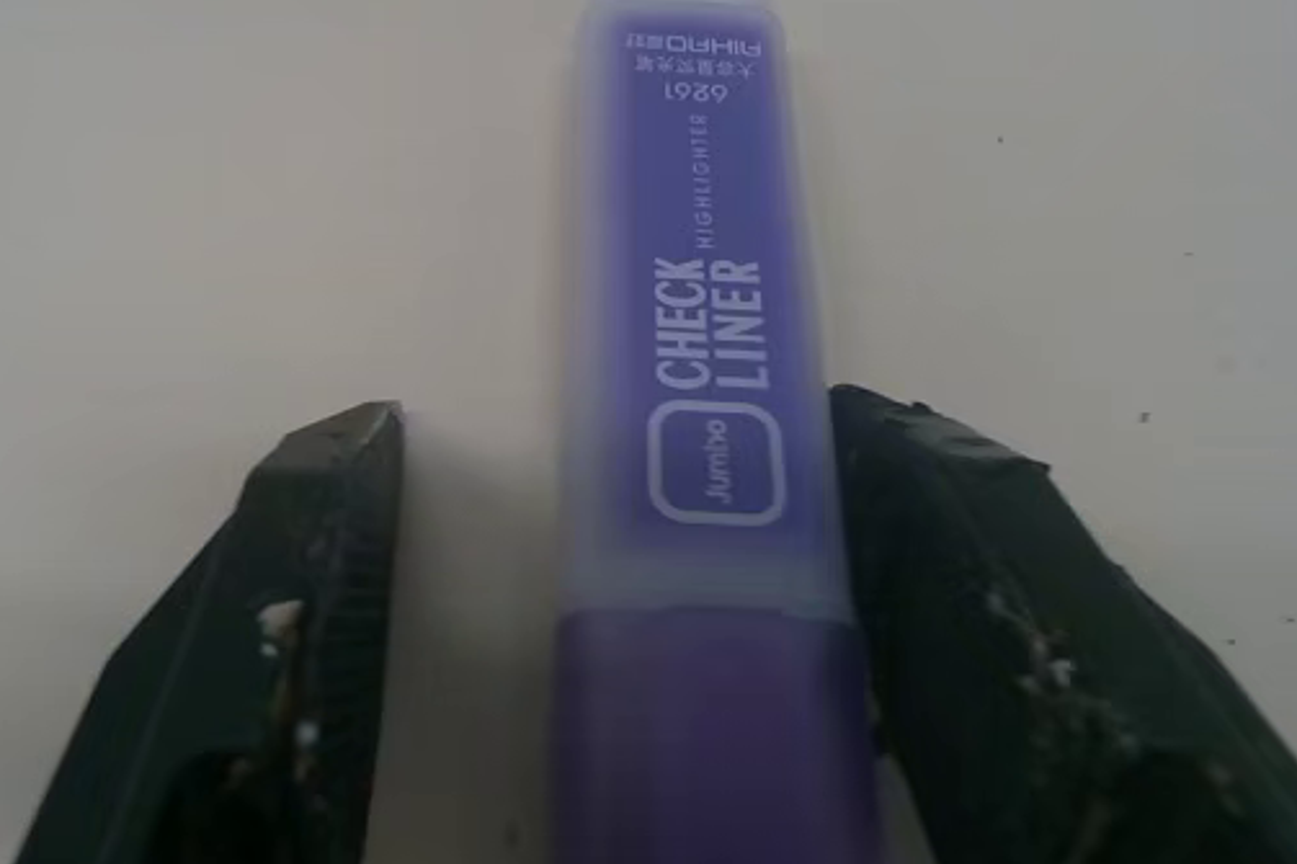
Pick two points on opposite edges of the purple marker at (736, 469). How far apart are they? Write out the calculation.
Physical size ≈ 2.2 cm
Edge pixels: (573, 469), (831, 469)
Size in pixels = 831 − 573 = 258 px
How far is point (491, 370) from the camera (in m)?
0.112
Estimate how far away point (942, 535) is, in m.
0.080
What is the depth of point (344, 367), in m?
0.110
